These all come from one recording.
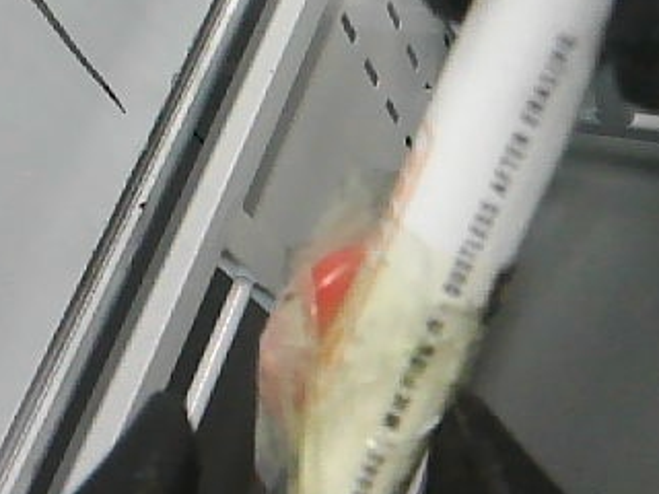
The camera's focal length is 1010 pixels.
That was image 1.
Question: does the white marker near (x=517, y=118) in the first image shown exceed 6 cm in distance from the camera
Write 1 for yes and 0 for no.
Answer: 1

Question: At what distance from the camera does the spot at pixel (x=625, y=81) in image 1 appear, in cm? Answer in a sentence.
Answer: Its depth is about 10.2 cm.

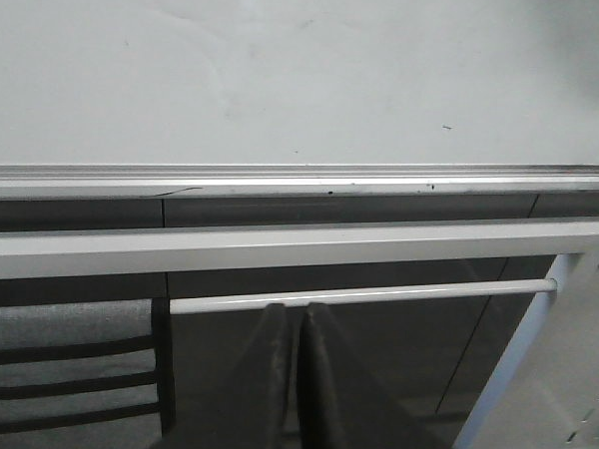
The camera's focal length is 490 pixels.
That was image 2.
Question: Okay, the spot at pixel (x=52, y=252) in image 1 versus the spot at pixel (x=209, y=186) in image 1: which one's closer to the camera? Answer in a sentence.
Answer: The nearer one is the spot at pixel (x=52, y=252) in image 1.

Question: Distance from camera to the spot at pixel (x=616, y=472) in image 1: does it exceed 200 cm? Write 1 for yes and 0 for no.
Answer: 0

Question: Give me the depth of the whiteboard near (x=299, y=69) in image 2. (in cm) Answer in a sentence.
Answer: It's 23.8 cm away.

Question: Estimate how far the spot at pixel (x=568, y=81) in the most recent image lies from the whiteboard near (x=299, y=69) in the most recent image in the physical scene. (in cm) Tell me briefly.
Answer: Roughly 15.2 cm.

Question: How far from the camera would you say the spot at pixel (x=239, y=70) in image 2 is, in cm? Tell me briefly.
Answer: About 23.3 cm.

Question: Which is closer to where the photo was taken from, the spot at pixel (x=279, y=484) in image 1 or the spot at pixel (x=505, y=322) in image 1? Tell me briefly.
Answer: Closer: the spot at pixel (x=279, y=484) in image 1

